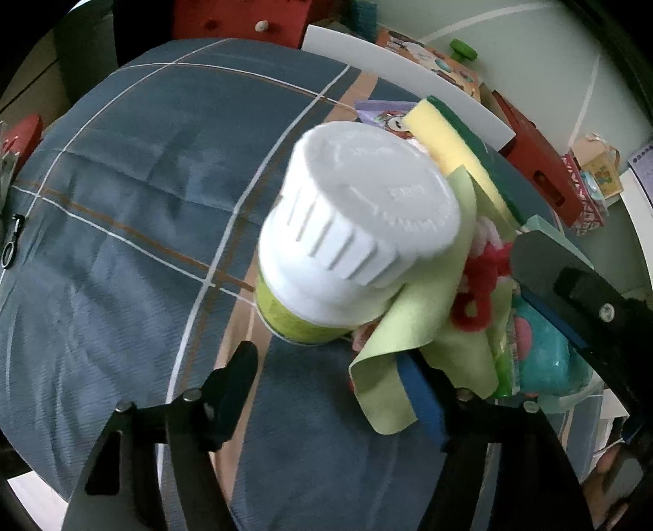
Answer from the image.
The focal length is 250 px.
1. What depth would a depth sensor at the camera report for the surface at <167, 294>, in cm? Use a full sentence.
The distance between the camera and the surface at <167, 294> comes out to 12.0 centimetres.
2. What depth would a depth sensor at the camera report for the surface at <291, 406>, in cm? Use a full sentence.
The distance between the camera and the surface at <291, 406> comes out to 12.1 centimetres.
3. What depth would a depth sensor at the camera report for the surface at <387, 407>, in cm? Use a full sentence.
The distance between the camera and the surface at <387, 407> comes out to 11.4 centimetres.
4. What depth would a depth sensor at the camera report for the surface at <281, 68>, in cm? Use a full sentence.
The distance between the camera and the surface at <281, 68> comes out to 21.2 centimetres.
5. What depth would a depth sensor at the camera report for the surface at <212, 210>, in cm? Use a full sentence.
The distance between the camera and the surface at <212, 210> comes out to 14.3 centimetres.
